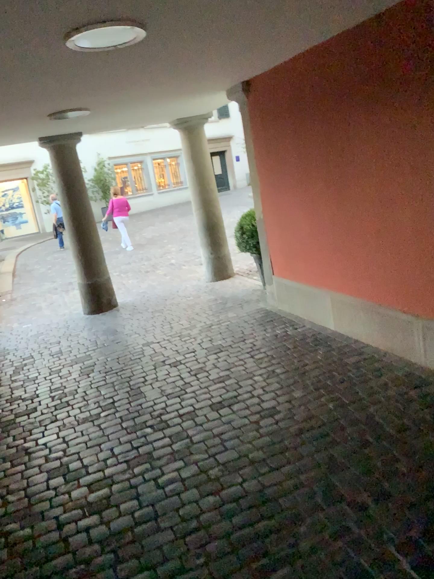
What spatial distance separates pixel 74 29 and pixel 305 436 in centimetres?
220

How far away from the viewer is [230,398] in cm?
308

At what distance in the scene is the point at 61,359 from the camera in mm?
4438

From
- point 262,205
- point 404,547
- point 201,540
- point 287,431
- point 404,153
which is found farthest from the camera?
point 262,205

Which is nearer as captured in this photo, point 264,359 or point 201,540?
point 201,540

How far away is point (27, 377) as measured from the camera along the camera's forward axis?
4105mm

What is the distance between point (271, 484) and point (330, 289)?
2.06m

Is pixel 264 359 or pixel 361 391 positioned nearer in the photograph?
pixel 361 391

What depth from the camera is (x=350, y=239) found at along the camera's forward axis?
3.49m

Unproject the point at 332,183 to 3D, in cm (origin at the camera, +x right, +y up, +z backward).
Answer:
(85, 73, -352)

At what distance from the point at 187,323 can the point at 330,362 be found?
6.17 feet

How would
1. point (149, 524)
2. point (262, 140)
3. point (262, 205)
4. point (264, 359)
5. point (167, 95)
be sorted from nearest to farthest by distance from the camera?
point (149, 524) < point (264, 359) < point (167, 95) < point (262, 140) < point (262, 205)

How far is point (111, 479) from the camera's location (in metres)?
2.43

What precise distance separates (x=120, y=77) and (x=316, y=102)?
1385mm

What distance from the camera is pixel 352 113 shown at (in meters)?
3.12

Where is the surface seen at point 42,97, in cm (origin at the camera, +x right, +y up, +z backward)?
(-121, 130, -335)

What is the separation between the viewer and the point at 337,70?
3154 mm

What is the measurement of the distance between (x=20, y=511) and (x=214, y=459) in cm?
96

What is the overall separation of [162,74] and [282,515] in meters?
2.73

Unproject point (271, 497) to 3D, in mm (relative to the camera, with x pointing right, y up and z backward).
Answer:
(240, -930, -2082)

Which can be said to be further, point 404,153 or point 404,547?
point 404,153

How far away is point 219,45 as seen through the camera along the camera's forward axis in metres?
2.73

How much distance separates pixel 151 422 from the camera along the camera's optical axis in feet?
9.63
